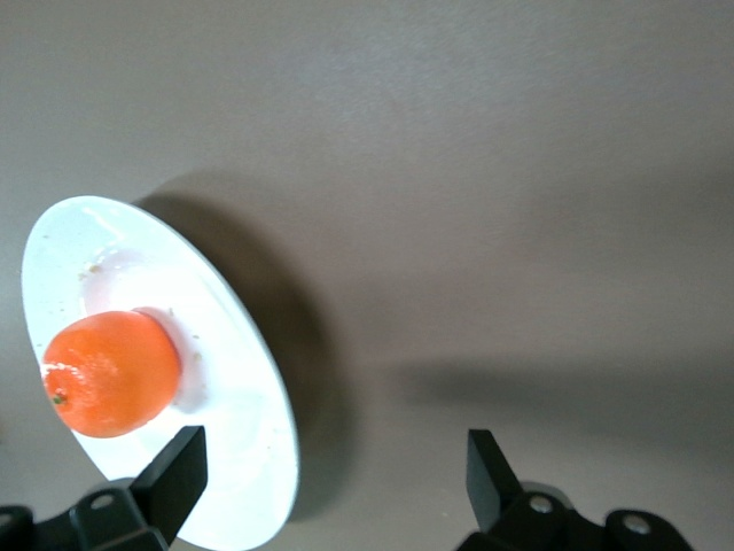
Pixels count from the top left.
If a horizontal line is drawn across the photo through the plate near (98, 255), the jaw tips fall below it.
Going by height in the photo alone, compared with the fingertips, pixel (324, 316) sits higher.
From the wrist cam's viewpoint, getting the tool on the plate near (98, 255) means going up.
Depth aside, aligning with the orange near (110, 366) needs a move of 127mm left and 4mm up.
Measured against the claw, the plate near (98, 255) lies left.
